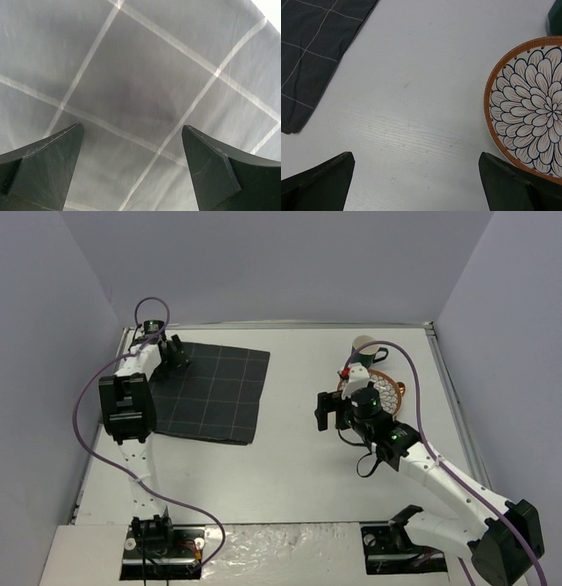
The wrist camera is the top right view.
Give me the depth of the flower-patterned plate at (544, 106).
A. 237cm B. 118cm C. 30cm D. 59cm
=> C
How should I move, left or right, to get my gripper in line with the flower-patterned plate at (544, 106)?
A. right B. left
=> A
